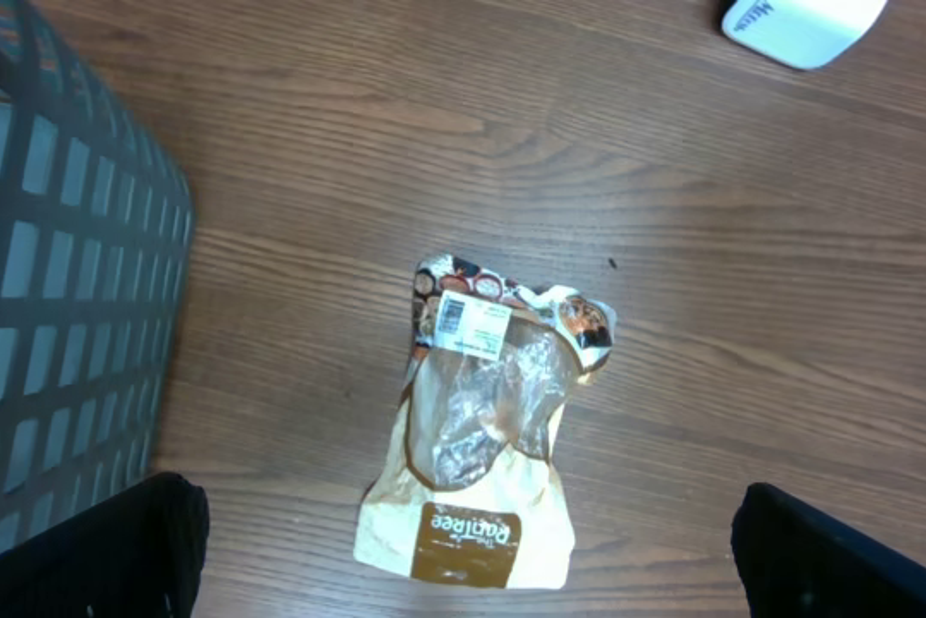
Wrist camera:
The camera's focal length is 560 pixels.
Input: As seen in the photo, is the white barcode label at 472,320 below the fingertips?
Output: no
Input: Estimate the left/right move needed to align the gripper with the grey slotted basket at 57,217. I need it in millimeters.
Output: 155 millimeters to the left
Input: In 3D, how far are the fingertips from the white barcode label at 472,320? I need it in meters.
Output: approx. 0.287 meters
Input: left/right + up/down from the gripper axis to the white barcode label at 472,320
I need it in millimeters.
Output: 4 millimeters to the right, then 101 millimeters down
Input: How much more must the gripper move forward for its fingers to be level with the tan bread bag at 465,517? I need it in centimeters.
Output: approx. 20.4 centimeters
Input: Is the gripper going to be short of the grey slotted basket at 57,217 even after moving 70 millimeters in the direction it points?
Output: yes
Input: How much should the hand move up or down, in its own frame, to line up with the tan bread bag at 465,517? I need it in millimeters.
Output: 217 millimeters down
